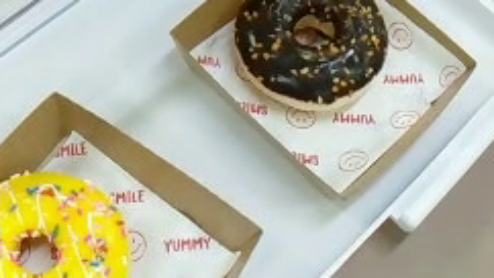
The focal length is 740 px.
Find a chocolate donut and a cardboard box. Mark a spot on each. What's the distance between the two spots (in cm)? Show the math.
Chocolate donut: at (311, 27), depth ≈ 44.0 cm
Cardboard box: at (56, 117), depth ≈ 41.2 cm
Offset across the image ≈ 15.8 cm
Depth offset = 44.0 − 41.2 = 2.8 cm
Total distance = √(offset across the image² + depth offset²) = √(15.8² + 2.8²) = 16.0 cm
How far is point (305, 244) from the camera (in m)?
0.401
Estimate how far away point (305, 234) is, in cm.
40.4
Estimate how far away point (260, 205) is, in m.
0.414
